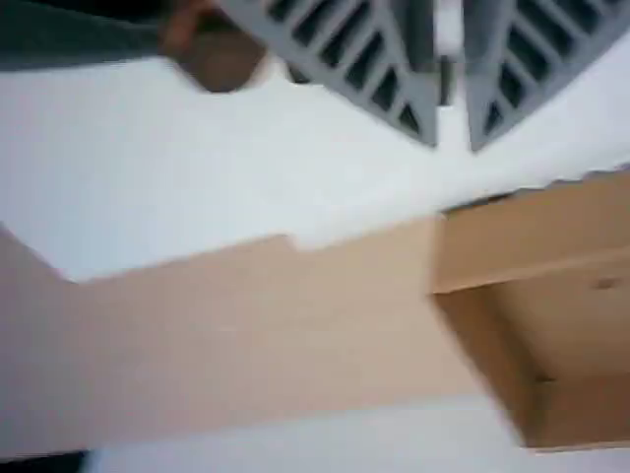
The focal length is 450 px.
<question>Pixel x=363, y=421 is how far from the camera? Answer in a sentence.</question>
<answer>From the lens, pixel x=363, y=421 is about 50 cm away.</answer>
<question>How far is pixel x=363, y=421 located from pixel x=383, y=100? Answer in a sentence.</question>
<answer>From pixel x=363, y=421 to pixel x=383, y=100 it is 47 cm.</answer>
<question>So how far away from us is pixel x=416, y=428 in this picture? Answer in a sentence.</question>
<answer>The camera is separated from pixel x=416, y=428 by 49 cm.</answer>
